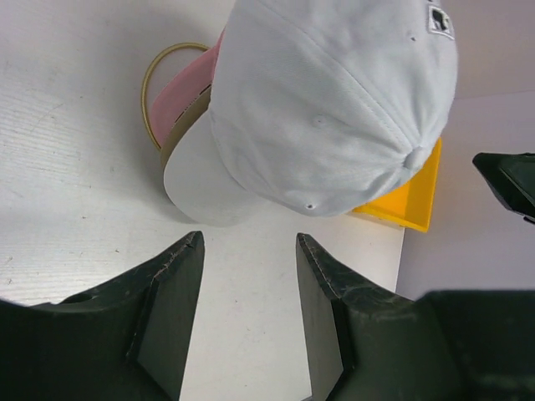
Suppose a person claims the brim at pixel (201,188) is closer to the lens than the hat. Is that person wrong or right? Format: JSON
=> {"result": "wrong"}
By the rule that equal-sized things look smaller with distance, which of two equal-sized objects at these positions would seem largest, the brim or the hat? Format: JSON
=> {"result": "the hat"}
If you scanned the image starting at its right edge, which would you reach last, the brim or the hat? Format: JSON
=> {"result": "the brim"}
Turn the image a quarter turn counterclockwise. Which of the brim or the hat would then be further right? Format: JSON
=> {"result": "the brim"}
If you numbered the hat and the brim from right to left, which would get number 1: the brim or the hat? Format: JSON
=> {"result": "the hat"}
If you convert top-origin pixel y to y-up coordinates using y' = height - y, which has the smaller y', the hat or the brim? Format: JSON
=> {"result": "the brim"}
